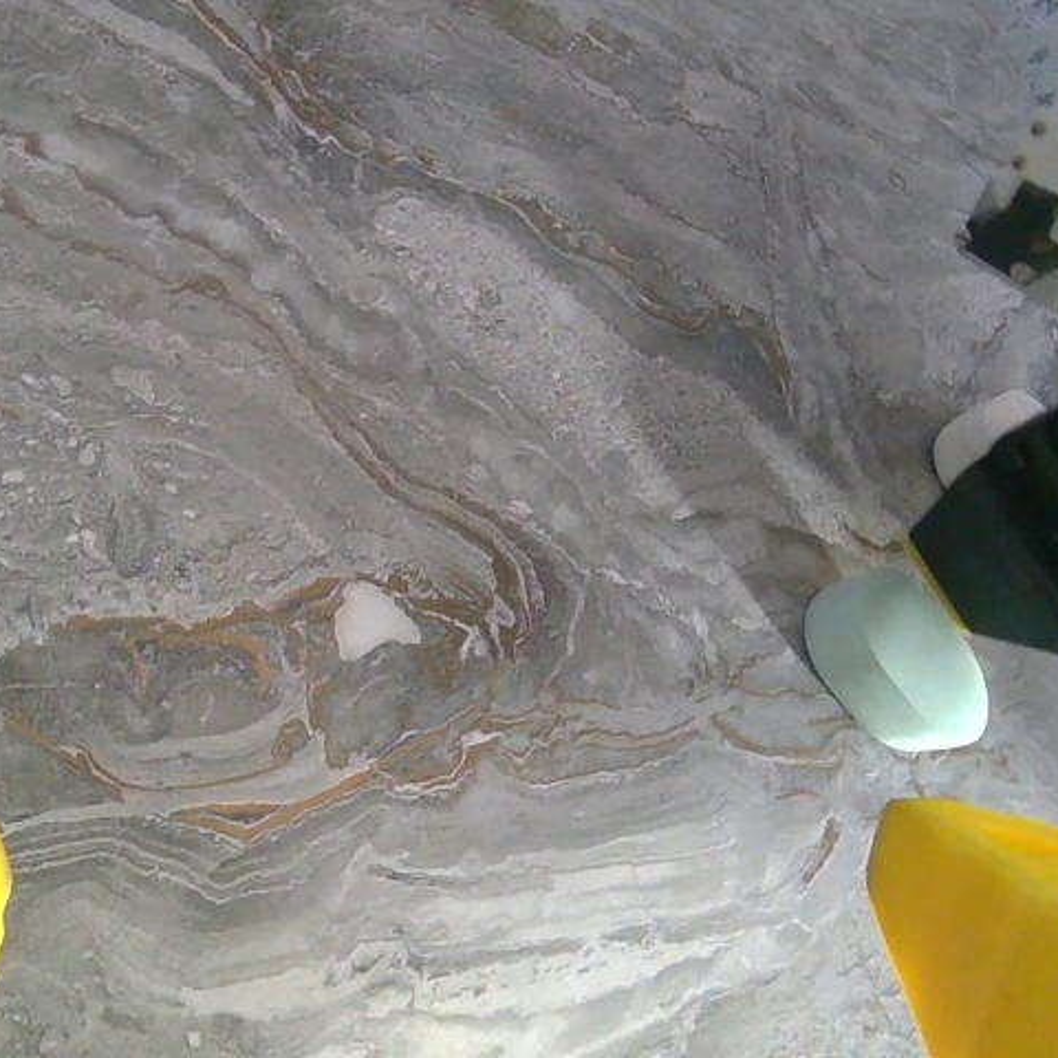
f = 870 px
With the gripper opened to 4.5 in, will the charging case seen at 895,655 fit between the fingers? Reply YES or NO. YES
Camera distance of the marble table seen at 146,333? about 7.9 in
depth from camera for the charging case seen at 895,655 about 10.2 in
